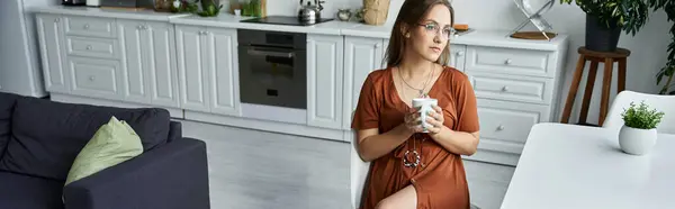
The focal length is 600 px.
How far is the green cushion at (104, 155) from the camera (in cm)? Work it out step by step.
Edges: (65, 181), (144, 148)
Actual size ≈ 30.3 cm
Size in pixels = √((144 − 65)² + (181 − 148)²) = 86 px
Distance from the camera = focal length × actual size / size in pixels = 600 × 30.3 / 86 = 211.4 cm
